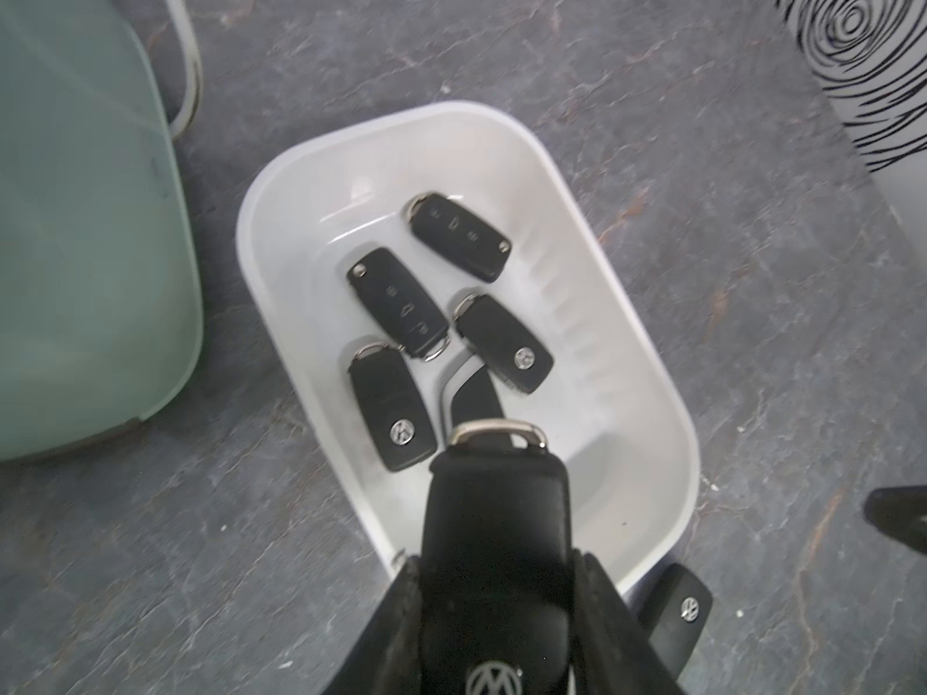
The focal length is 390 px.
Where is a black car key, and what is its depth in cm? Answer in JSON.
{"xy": [445, 225], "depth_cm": 24.6}
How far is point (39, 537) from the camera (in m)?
0.183
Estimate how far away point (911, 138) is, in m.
0.409
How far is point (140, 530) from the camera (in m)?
0.193
